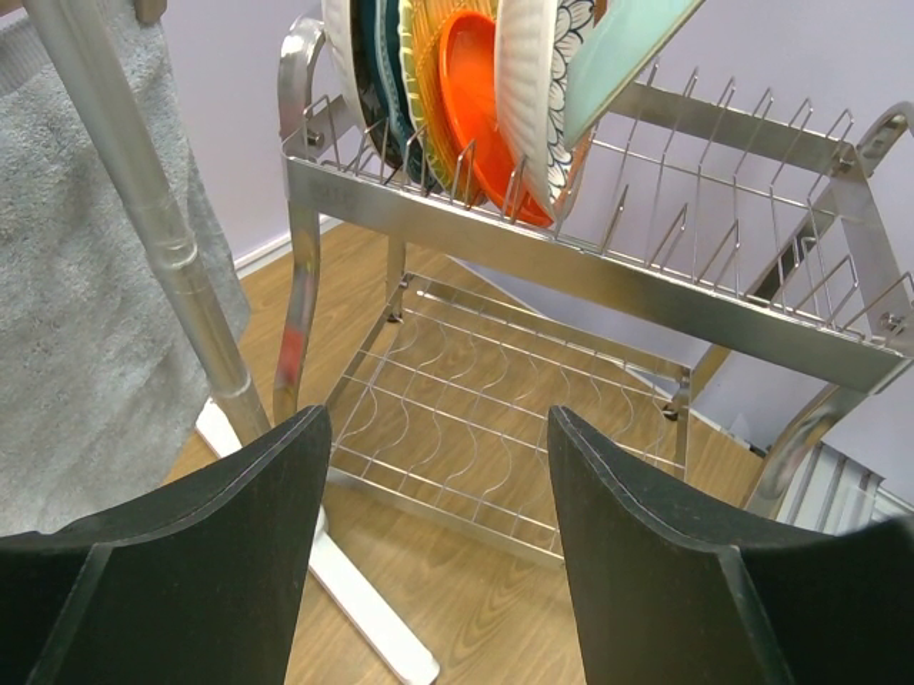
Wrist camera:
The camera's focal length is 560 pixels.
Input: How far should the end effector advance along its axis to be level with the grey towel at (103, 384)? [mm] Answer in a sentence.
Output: In the gripper's forward direction, the gap from the tips to the grey towel measures 84 mm.
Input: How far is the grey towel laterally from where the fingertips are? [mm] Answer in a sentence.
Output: Lining my fingers up with the grey towel takes a sideways move of 174 mm left.
